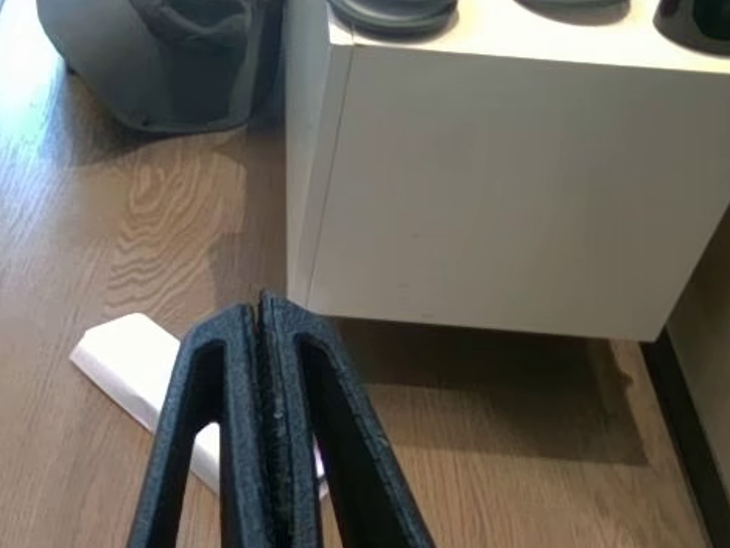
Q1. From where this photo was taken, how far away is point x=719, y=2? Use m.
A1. Roughly 0.907 m.

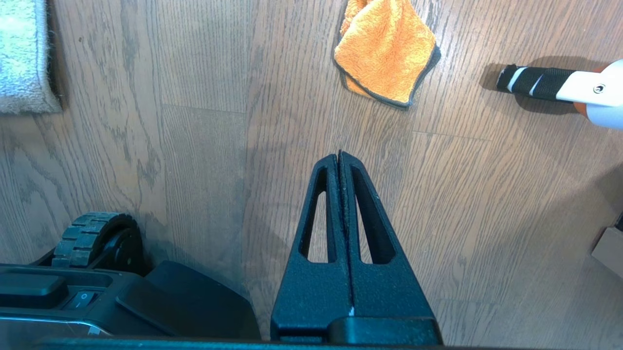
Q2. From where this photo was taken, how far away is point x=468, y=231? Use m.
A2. Roughly 0.524 m.

